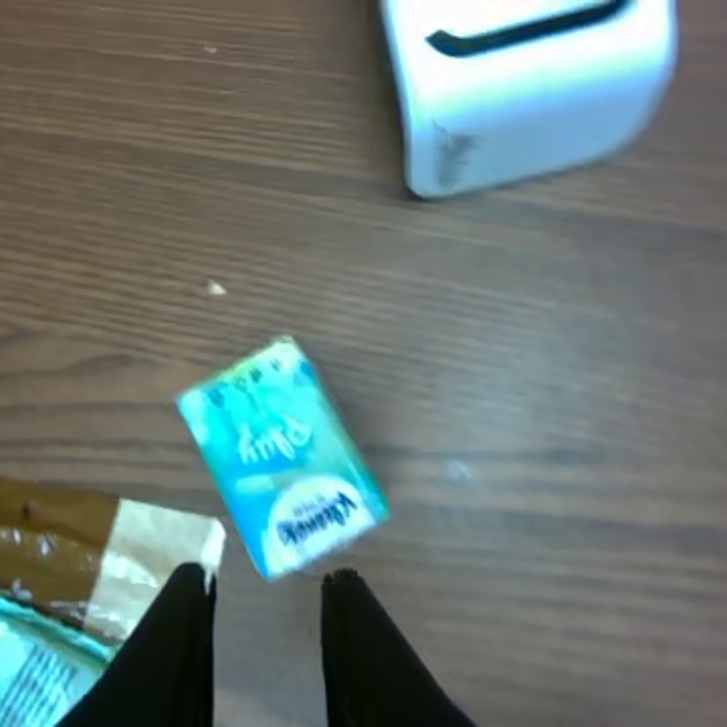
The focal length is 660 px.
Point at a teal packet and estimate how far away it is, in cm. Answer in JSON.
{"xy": [281, 455], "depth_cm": 23.3}
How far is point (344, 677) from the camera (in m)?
0.07
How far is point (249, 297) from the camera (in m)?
0.27
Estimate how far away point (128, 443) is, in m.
0.27
